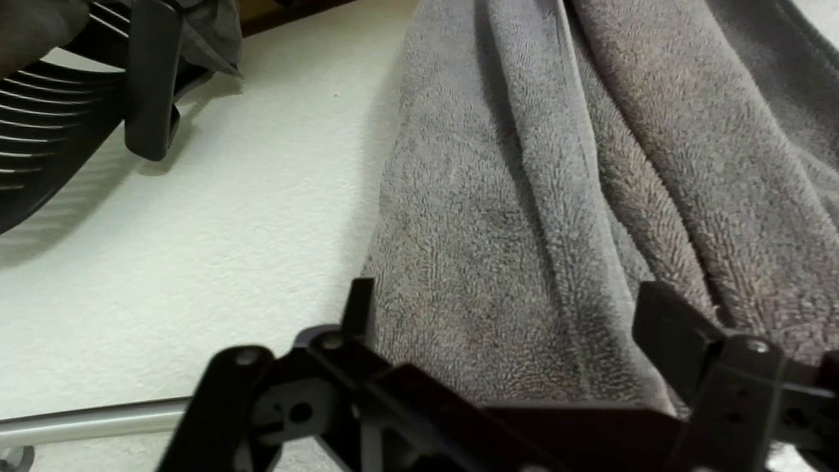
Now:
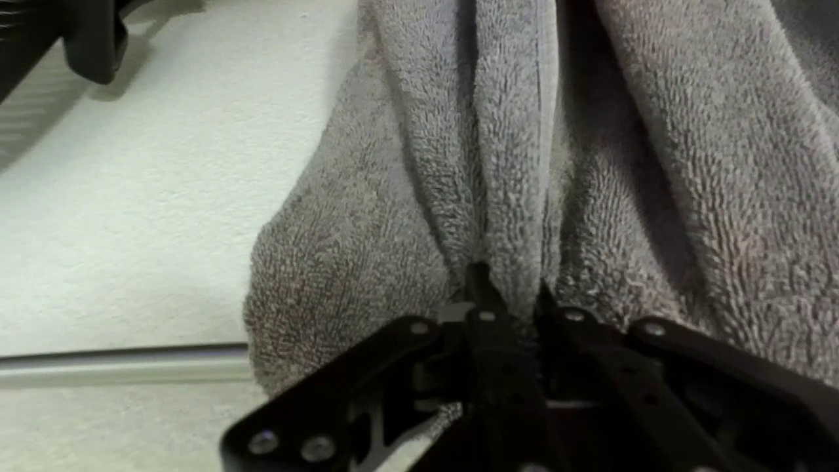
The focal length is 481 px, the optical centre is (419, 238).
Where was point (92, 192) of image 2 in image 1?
[147, 258]
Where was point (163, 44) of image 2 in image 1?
[205, 123]
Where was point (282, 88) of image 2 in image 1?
[321, 159]
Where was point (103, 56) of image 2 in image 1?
[160, 136]
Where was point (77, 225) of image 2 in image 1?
[134, 289]
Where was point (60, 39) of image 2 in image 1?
[122, 122]
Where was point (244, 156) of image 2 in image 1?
[290, 220]
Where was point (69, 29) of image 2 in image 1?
[130, 113]
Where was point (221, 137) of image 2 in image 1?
[267, 205]
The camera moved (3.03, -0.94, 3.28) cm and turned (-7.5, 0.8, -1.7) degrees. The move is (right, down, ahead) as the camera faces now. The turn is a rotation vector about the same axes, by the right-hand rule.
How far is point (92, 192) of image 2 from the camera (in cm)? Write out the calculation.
Same point in image 1: (147, 258)
Lens distortion: small
Corrected for the turn = (147, 258) rotated by (7.5, -0.8, 1.7) degrees = (137, 187)
Shift in x = 137 - 92 = 45 px
Pixels from centre = 137 - 419 = -282 px
Depth = (focal length · move right - pixels from centre · move ahead) / shift = (481 · 3.03 - (-282) · 3.28) / 45 = (1457.43 - (-924.96)) / 45 = 2382.39 / 45 = 52.9 cm
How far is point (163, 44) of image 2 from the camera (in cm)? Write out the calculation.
Same point in image 1: (205, 123)
Lens distortion: small
Corrected for the turn = (205, 123) rotated by (7.5, -0.8, 1.7) degrees = (192, 46)
Shift in x = 192 - 163 = 29 px
Pixels from centre = 192 - 419 = -227 px
Depth = (focal length · move right - pixels from centre · move ahead) / shift = (481 · 3.03 - (-227) · 3.28) / 29 = (1457.43 - (-744.56)) / 29 = 2201.99 / 29 = 75.9 cm
